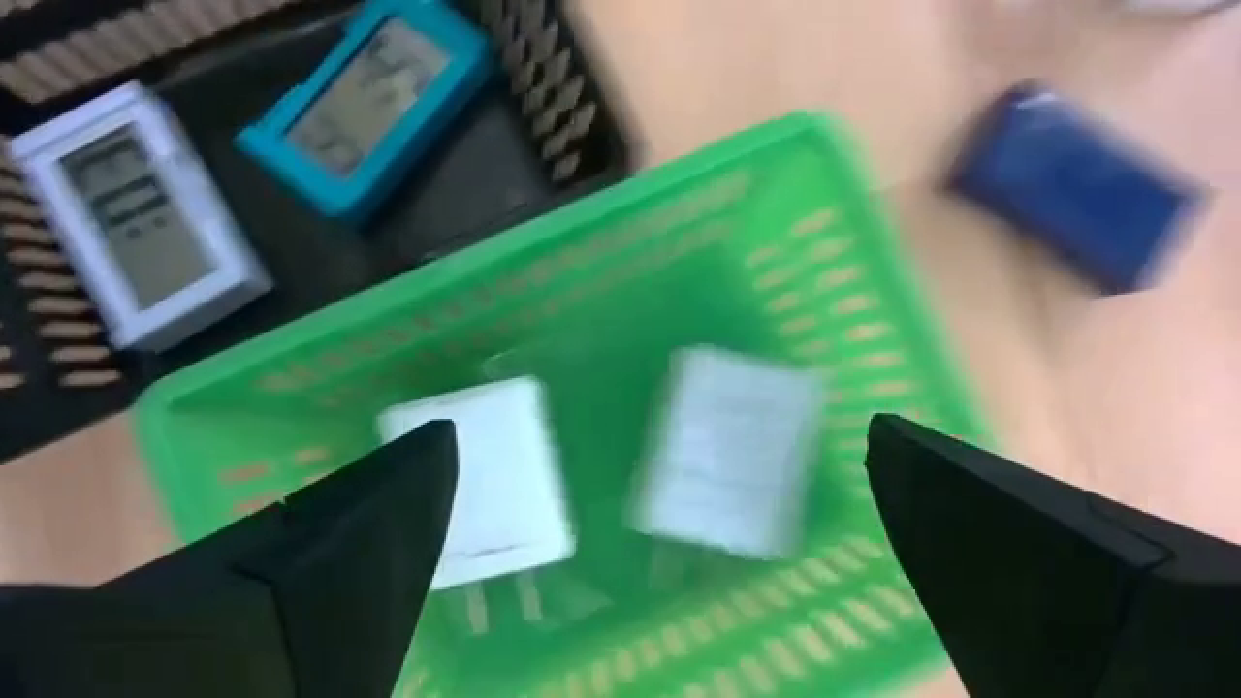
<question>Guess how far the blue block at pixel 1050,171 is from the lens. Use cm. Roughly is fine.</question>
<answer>around 18 cm</answer>
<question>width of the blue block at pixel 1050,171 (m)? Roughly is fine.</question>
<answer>around 0.04 m</answer>
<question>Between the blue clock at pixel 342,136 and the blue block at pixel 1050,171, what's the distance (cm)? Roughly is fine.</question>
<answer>around 20 cm</answer>
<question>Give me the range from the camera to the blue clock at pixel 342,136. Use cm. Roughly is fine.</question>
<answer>around 17 cm</answer>
